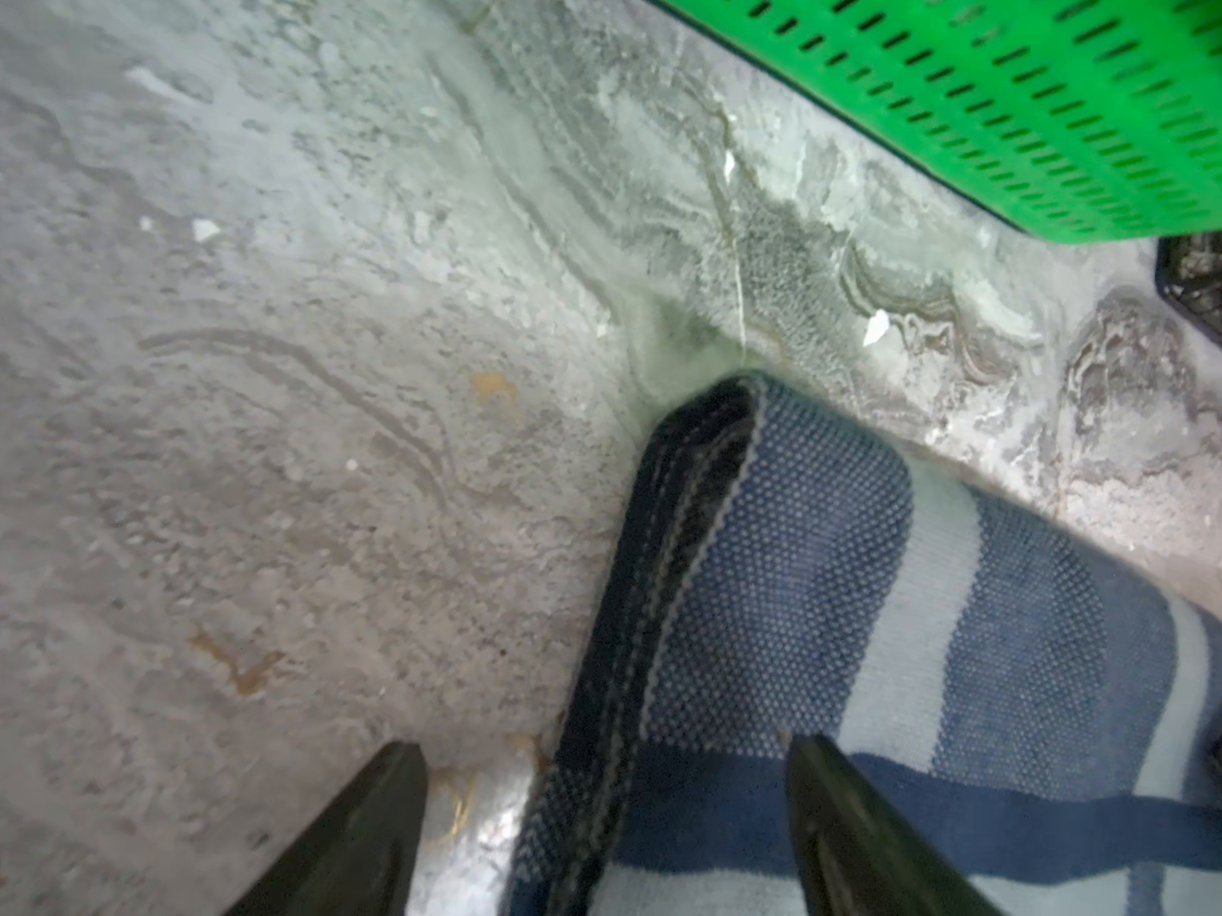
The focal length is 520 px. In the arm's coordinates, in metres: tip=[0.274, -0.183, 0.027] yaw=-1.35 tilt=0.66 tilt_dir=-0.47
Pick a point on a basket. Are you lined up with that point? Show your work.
Basket: at (1114, 108)
Going straight down, the gripper lands at: (602, 747)
Gap right in the image ≈ 0.096 m
Gap up in the image ≈ 0.116 m
Image right, in the arm's axes = (cos(yaw), sin(yaw)) = (cos(-1.35), sin(-1.35)) = (0.219, -0.976)
Image up, in the arm's axes = (-sin(yaw), cos(yaw)) = (0.976, 0.219)
Move = gap right × image right + gap up × image up = 0.096 × (0.219, -0.976) + 0.116 × (0.976, 0.219) = (0.134, -0.068) m
Goal = tip + move = (0.274, -0.183) + (0.134, -0.068) = (0.408, -0.251) m
Length of the move = √(0.134² + (-0.068)²) = 0.150 m
Lined up (within 0.02 m)? 0.150 ≥ 0.02, so no
